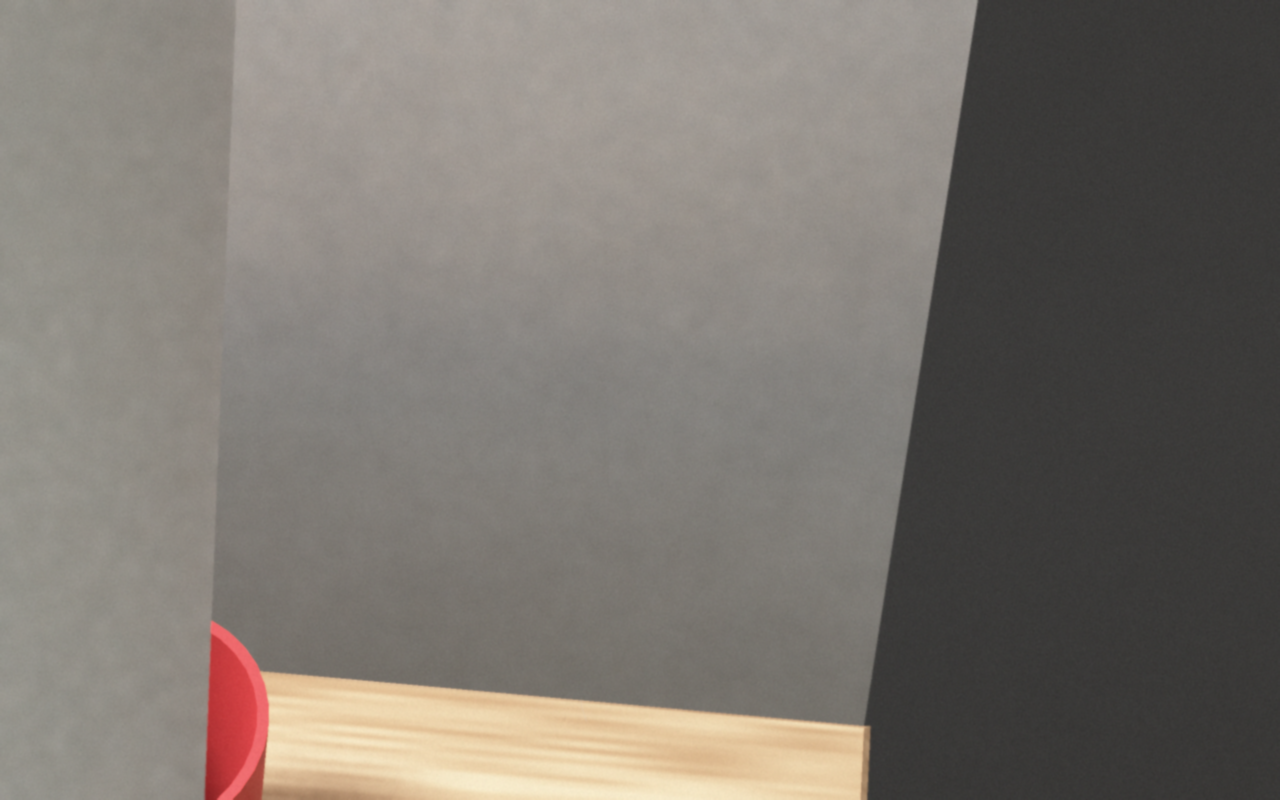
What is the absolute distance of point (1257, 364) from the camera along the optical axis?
186.2 cm

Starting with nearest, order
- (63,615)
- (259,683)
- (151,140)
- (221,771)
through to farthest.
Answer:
(151,140) → (63,615) → (259,683) → (221,771)

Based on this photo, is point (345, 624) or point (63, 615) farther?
point (345, 624)

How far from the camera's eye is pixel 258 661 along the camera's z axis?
1.02m

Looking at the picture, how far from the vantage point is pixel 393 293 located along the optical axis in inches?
33.18

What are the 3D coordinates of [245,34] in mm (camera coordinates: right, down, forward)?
(-114, -105, 761)

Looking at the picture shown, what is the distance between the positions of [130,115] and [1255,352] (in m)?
1.70

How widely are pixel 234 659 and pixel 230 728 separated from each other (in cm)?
3.0

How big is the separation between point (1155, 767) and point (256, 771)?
1078 mm

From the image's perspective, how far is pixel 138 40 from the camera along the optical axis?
0.23 meters

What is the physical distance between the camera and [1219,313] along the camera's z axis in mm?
1892

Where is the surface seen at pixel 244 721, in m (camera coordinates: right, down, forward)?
(-0.105, 0.085, 0.697)

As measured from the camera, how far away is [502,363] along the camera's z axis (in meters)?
0.86

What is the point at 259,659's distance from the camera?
3.335ft

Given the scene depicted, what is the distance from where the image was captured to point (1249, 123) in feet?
6.61

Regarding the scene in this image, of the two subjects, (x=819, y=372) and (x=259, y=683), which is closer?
(x=259, y=683)

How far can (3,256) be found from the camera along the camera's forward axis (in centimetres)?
23.8

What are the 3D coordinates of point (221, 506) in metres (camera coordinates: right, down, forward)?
(-0.149, 0.038, 0.941)

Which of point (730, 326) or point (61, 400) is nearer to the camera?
point (61, 400)

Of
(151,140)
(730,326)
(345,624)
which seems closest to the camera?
(151,140)

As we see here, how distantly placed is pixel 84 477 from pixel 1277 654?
60.09 inches

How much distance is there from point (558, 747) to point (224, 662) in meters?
0.11

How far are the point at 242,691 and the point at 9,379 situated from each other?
45.1 cm
